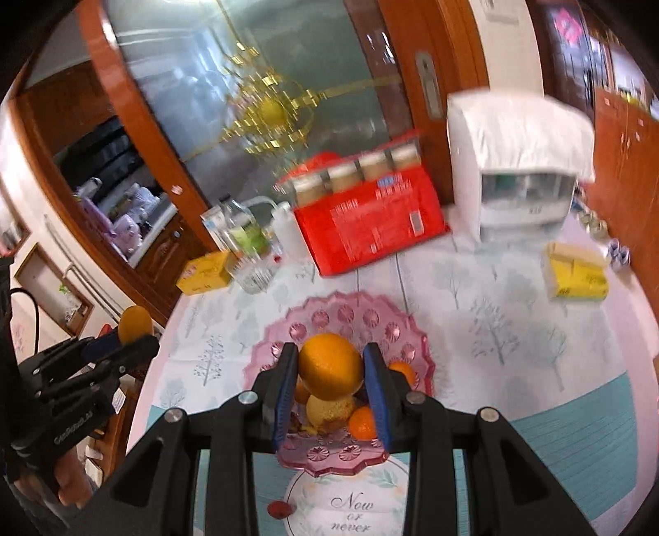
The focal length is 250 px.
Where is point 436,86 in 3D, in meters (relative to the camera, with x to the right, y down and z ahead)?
(0.222, -0.410, 0.370)

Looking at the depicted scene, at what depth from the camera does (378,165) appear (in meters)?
0.432

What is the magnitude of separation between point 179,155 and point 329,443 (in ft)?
2.456

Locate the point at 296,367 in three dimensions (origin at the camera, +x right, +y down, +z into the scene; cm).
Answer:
(-1.5, 3.7, 10.6)

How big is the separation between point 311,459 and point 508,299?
15.60 inches

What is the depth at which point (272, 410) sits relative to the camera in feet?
0.243

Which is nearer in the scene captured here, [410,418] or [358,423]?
[410,418]

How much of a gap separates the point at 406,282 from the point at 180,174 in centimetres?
65.3

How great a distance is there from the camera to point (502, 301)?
361 mm

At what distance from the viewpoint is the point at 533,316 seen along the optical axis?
320 millimetres

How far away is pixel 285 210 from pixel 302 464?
1.594ft

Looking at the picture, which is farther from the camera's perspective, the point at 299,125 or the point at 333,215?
the point at 299,125

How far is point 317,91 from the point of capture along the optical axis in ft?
1.402

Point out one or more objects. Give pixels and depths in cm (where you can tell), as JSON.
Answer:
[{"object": "scalloped pink glass fruit plate", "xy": [330, 318]}, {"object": "tree-printed tablecloth", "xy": [494, 322], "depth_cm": 34.6}, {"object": "pale yellow rough-skinned fruit", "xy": [330, 408], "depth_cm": 28.2}]

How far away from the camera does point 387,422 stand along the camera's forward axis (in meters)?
0.072

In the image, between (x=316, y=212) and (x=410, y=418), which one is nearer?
(x=410, y=418)

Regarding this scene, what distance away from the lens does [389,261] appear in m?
0.510

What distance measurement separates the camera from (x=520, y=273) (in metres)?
0.377
